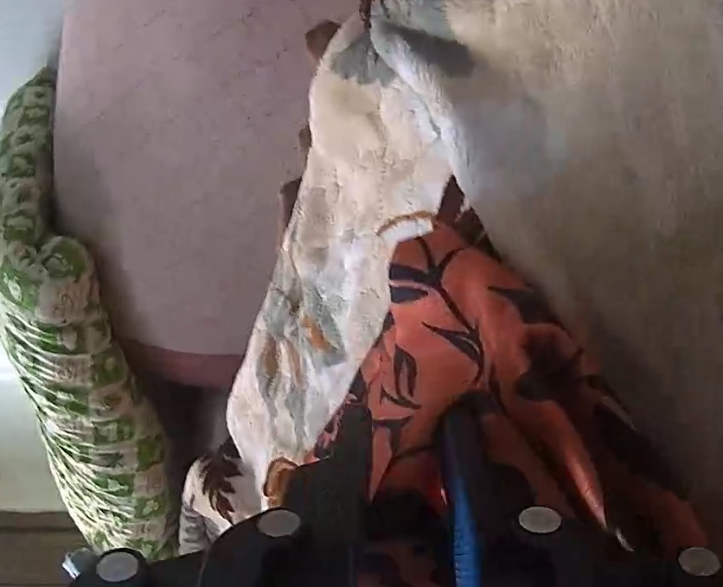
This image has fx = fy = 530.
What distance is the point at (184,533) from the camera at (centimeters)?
55.9
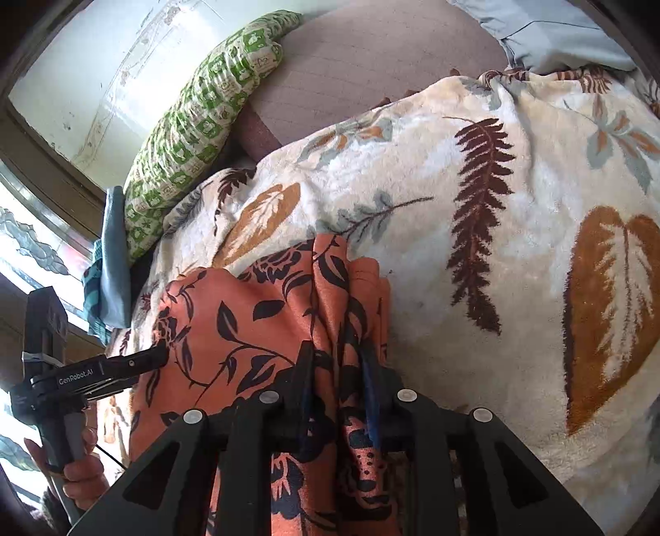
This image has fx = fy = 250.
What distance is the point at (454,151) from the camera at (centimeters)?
20.5
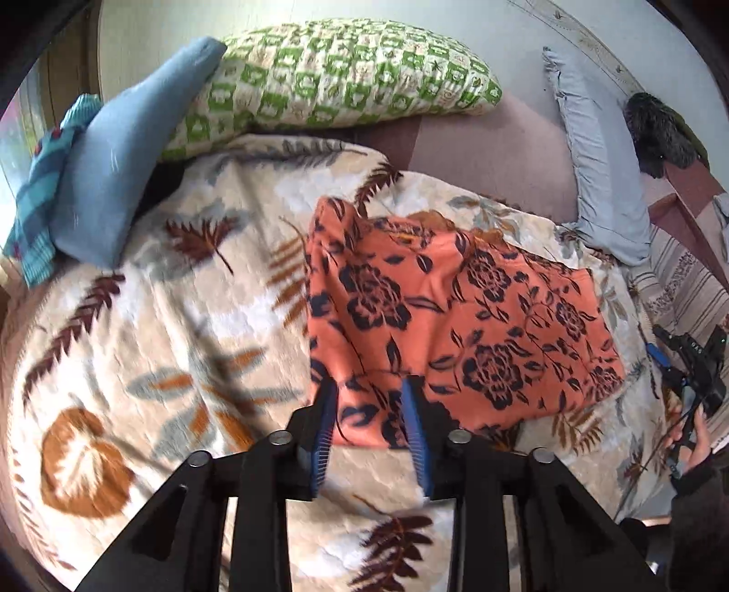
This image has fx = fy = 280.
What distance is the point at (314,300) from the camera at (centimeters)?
25.3
